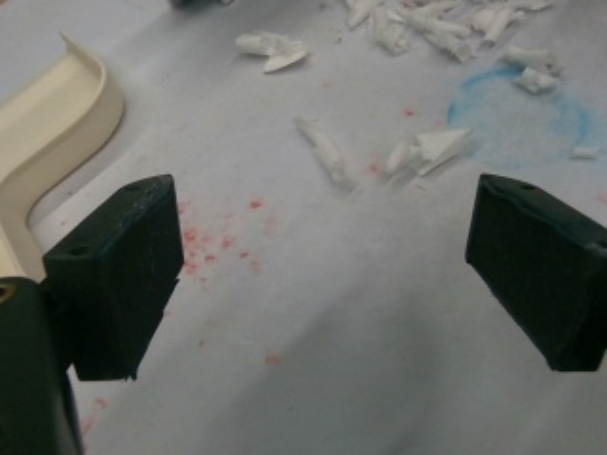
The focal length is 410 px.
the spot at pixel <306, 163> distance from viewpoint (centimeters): 16
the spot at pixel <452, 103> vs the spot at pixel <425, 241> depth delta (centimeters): 3
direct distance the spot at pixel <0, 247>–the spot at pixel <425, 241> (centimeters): 16
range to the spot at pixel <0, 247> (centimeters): 16
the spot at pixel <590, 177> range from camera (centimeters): 13
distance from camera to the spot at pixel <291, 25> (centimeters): 21
